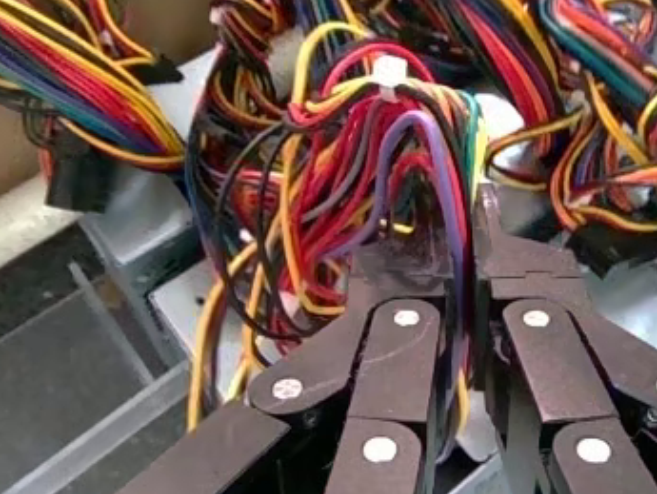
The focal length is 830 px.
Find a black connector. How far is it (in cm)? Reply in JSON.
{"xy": [82, 166], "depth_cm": 27.6}
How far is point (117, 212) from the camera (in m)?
0.288
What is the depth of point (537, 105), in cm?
27.2
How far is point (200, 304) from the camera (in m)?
0.285
